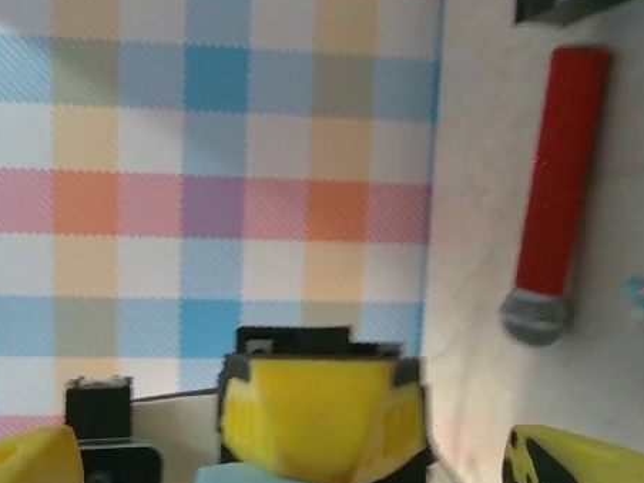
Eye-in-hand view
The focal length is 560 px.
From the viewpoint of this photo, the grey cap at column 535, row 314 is 17.4 in away.
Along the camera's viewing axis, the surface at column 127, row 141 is 29.4 in out.
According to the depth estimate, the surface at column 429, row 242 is 30.2 in from the camera.
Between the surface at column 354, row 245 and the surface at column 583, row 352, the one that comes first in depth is the surface at column 583, row 352.
